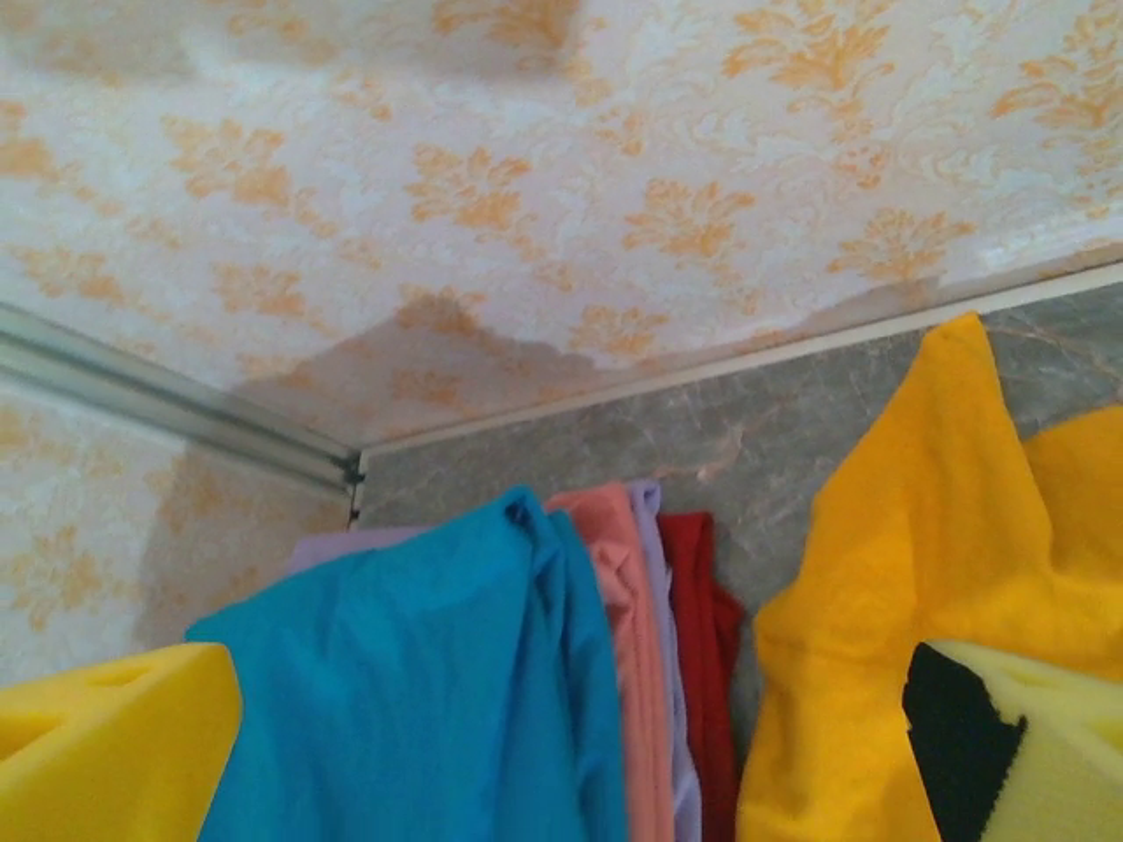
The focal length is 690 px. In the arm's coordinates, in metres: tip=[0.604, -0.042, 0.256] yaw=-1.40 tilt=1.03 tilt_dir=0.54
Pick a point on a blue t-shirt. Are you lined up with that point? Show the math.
Blue t-shirt: pixel (406, 693)
Where the gripper would land if it went straight down: (870, 737)
Gap right in the picture ≈ -0.140 m
Gap up in the picture ≈ 0.016 m
Picture right, in the arm's axes = (cos(yaw), sin(yaw)) = (cos(-1.40), sin(-1.40)) = (0.170, -0.985)
Picture up, in the arm's axes = (-sin(yaw), cos(yaw)) = (0.985, 0.170)
Move = gap right × picture right + gap up × picture up = -0.140 × (0.170, -0.985) + 0.016 × (0.985, 0.170) = (-0.008, 0.141) m
New position = tip + move = (0.604, -0.042) + (-0.008, 0.141) = (0.596, 0.099) m
Distance to move = √((-0.008)² + 0.141²) = 0.141 m
Lined up (within 0.02 m)? 0.141 ≥ 0.02, so no
